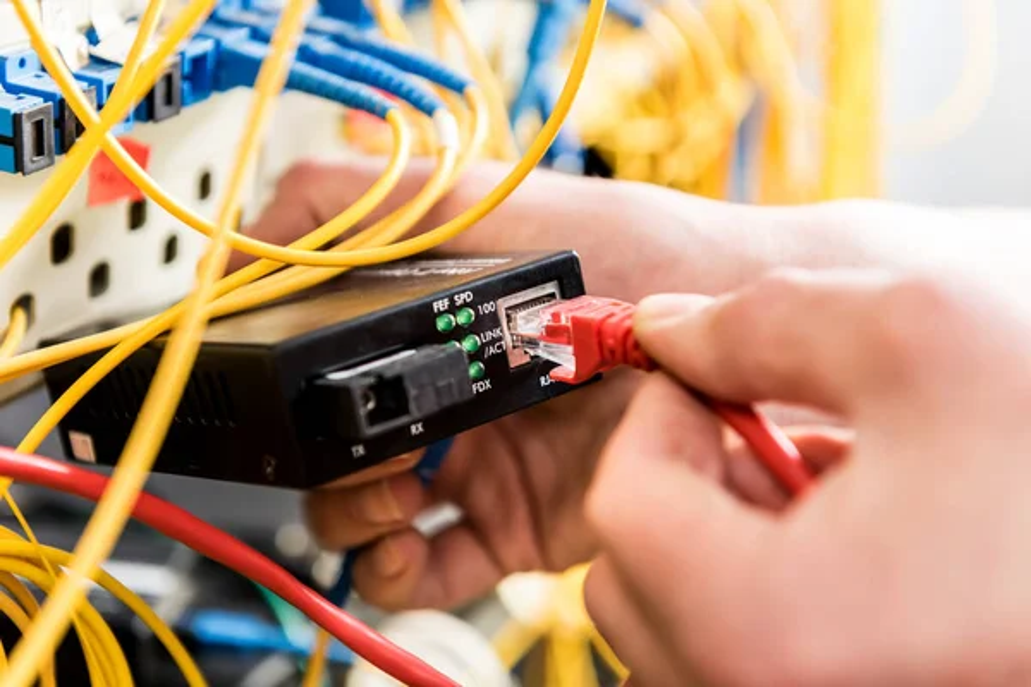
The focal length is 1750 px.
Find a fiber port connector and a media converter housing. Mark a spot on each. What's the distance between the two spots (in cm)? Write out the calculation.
Fiber port connector: pixel (396, 390), depth ≈ 31.0 cm
Media converter housing: pixel (335, 371), depth ≈ 31.4 cm
Gap in the image plane ≈ 1.1 cm
Depth gap = 31.4 − 31.0 = 0.4 cm
Straight-line distance = √(gap in the image plane² + depth gap²) = √(1.1² + 0.4²) = 1.2 cm
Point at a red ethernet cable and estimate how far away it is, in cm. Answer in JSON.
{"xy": [616, 344], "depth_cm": 31.3}
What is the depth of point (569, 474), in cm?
45.3
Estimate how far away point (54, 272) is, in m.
0.387
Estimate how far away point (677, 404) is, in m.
0.290
